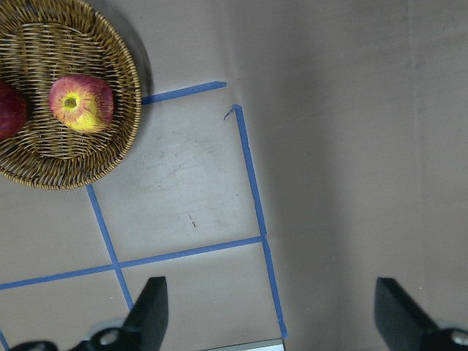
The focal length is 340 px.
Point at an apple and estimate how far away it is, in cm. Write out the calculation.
Position in the image: (80, 98)
Endpoints: (81, 74), (81, 131)
Size in the image = 131 − 74 = 57 px
Physical size ≈ 7.0 cm
Depth = focal length × physical size / size in the image = 340 × 7.0 / 57 = 41.8 cm
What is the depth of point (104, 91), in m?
0.436
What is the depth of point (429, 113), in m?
0.468
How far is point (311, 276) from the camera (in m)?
0.546
